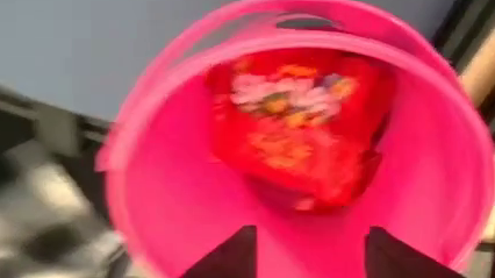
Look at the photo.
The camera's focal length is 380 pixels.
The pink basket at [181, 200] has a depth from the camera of 187 millimetres.
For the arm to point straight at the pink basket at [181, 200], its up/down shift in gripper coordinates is 22 millimetres down.
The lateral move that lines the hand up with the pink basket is 59 millimetres left.
